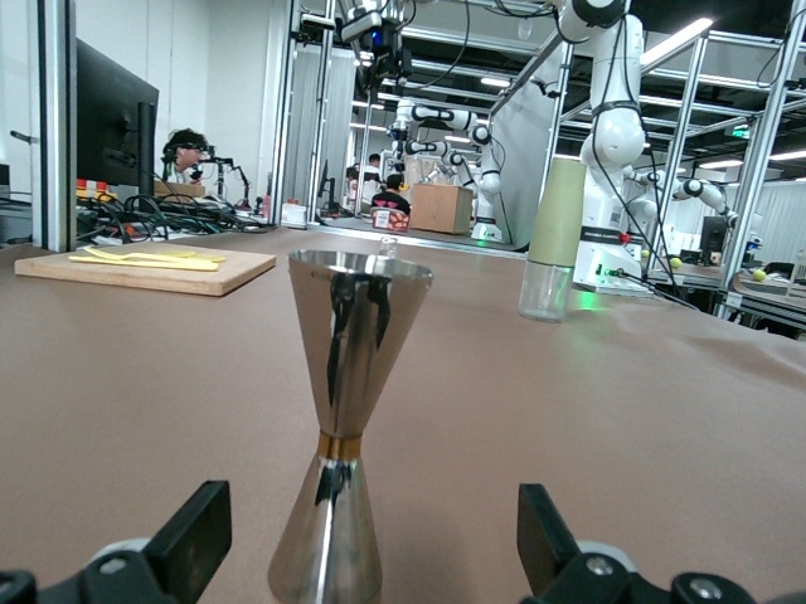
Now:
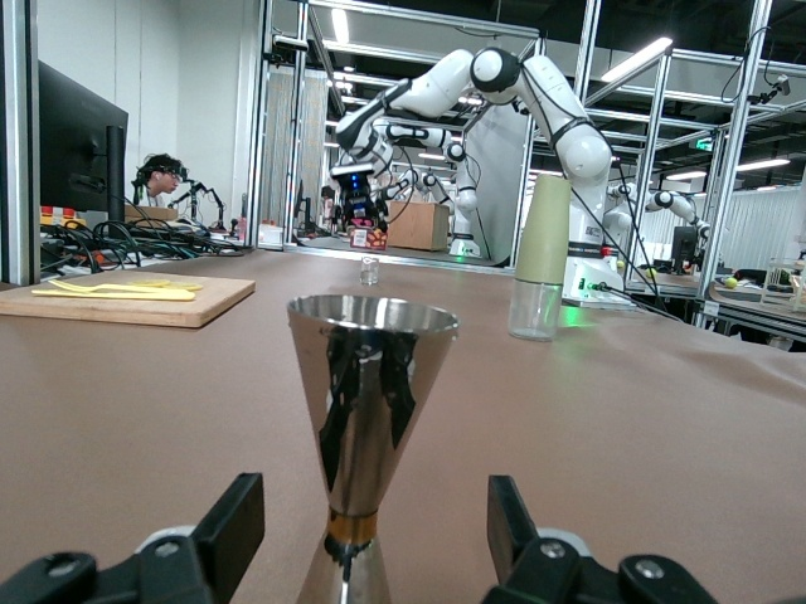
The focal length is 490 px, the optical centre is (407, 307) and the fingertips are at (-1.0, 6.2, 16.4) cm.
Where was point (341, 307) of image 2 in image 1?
[337, 258]
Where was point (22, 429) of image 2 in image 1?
[61, 374]
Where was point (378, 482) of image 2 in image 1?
[363, 409]
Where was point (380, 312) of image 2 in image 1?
[370, 264]
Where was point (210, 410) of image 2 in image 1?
[228, 367]
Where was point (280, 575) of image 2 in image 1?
[280, 501]
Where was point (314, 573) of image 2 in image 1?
[304, 491]
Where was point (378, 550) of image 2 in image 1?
[360, 469]
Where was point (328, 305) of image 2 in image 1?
[325, 255]
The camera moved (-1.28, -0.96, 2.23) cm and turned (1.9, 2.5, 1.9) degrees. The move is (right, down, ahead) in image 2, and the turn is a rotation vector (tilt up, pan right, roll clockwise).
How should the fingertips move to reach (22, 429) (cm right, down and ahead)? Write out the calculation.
Same point in image 1: (61, 374)
Lens distortion: small
Corrected for the turn = (61, 374) rotated by (-1.9, -2.5, -1.9) degrees = (29, 405)
Shift in y = 405 - 429 = -24 px
Pixels from centre = 405 - 307 = 98 px
Depth = (focal length * move down - pixels from centre * move ahead) / shift = (490 * (-0.96) - 98 * 2.23) / (-24) = (-470.4 - 218.54) / (-24) = -688.94 / (-24) = 28.7 cm
Right of the camera ~ -22.9 cm
Down from the camera ~ 7.3 cm
From the fingertips = (right, down, depth) - fingertips = (-22.9, 7.3, 28.7) - (-1.0, 6.2, 16.4) = (-21.9, 1.1, 12.3) cm
Between the fingers? no
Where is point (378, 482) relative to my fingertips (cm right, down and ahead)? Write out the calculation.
Same point in image 1: (363, 409)
Lens distortion: small
Corrected for the turn = (363, 409) rotated by (-1.9, -2.5, -1.9) degrees = (345, 428)
Shift in y = 428 - 482 = -54 px
Pixels from centre = 428 - 307 = 121 px
Depth = (focal length * move down - pixels from centre * move ahead) / shift = (490 * (-0.96) - 121 * 2.23) / (-54) = (-470.4 - 269.83) / (-54) = -740.23 / (-54) = 13.7 cm
Right of the camera = (x - centre x) * depth / focal length = (378 - 407) * 13.7 / 490 = -0.8 cm
Down from the camera = (y - centre y) * depth / focal length = (482 - 307) * 13.7 / 490 = 4.9 cm
From the fingertips = (right, down, depth) - fingertips = (-0.8, 4.9, 13.7) - (-1.0, 6.2, 16.4) = (0.2, -1.3, -2.7) cm
Between the fingers? maybe
